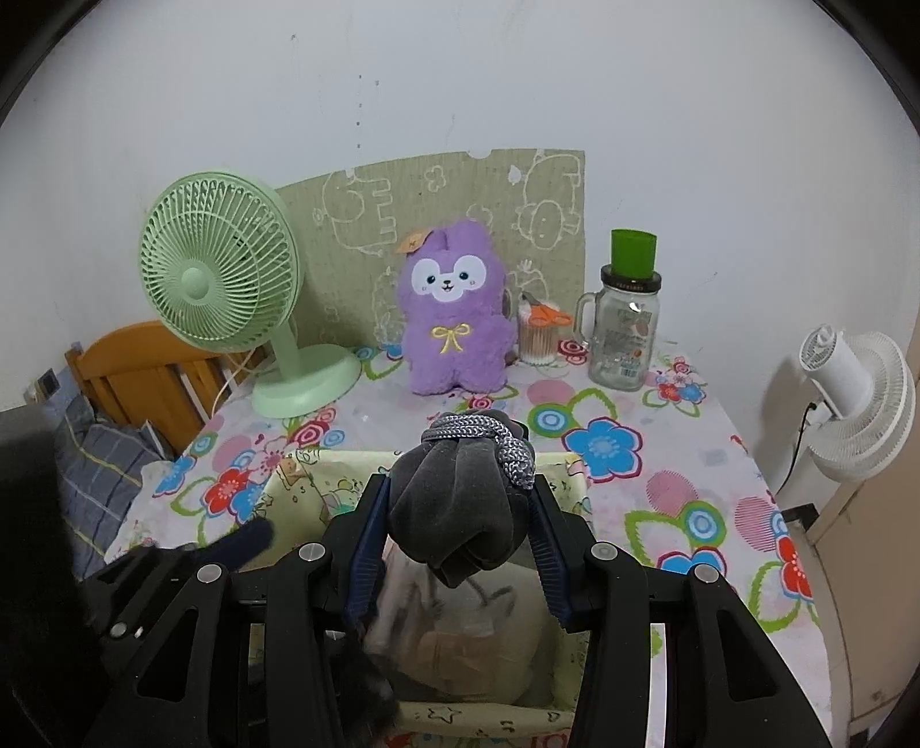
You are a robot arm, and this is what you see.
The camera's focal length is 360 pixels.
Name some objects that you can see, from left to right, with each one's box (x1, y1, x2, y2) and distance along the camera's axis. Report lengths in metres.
1. green desk fan: [139, 172, 361, 418]; 0.272 m
2. purple plush toy: [397, 219, 516, 395]; 0.400 m
3. cotton swab container: [518, 298, 559, 365]; 0.451 m
4. glass mason jar mug: [573, 265, 661, 391]; 0.369 m

